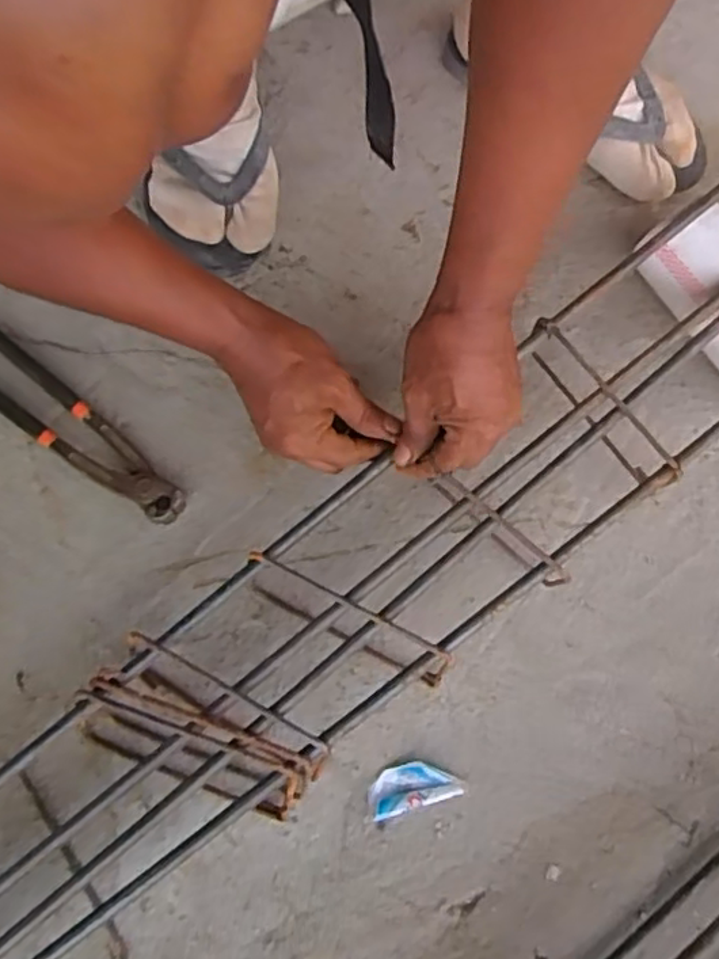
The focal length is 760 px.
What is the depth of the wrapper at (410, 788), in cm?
48.8
